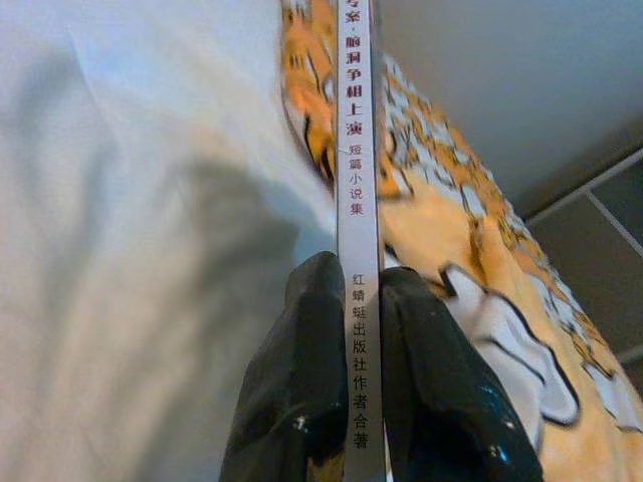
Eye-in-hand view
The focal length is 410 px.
Comparing the spot at x=191, y=141 and the book seen at x=359, y=181, the more distant object is the spot at x=191, y=141.
The distance from the book seen at x=359, y=181 to the spot at x=146, y=412 is 11.0 centimeters.
The distance from the camera to the spot at x=481, y=271 minus the distance to the spot at x=146, y=412 comes out to 22.1 centimeters.
The estimated distance from the spot at x=189, y=388 to the spot at x=481, y=271 is 28.3 centimeters.
Judging by eye, the spot at x=51, y=22 is 22.1 centimeters from the camera.
Judging by eye, the spot at x=189, y=388 is 15.6 centimeters from the camera.
The spot at x=99, y=421 lies at roughly 13.1 centimeters from the camera.
